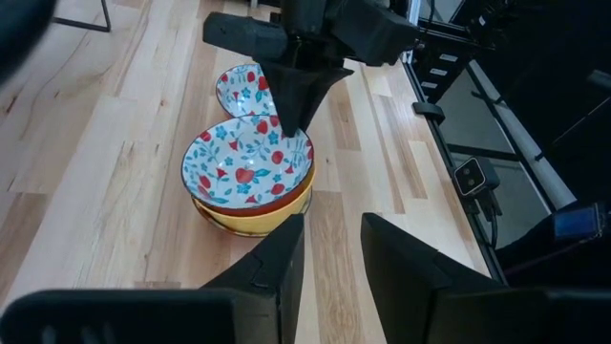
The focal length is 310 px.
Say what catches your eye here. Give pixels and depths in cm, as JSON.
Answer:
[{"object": "yellow bowl", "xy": [250, 215], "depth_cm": 24.4}]

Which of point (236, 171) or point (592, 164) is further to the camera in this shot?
point (592, 164)

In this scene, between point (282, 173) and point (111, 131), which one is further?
point (111, 131)

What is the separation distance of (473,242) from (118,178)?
44.0cm

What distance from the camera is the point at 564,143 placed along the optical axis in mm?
1856

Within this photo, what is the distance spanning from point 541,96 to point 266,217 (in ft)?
7.971

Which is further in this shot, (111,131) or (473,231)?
(473,231)

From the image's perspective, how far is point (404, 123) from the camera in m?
0.519

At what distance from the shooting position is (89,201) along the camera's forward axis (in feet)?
1.014

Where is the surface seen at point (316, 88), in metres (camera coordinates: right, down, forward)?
(0.008, -0.079, 0.281)

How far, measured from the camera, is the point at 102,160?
338 mm

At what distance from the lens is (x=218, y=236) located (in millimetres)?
323

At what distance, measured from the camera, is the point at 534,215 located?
174.5 centimetres

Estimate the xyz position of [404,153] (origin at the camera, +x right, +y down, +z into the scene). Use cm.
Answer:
(14.9, -3.3, 47.6)

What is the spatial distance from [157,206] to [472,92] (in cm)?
260.0

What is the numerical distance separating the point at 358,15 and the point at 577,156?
7.197 ft

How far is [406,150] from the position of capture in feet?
1.578

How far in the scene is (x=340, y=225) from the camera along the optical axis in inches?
14.62
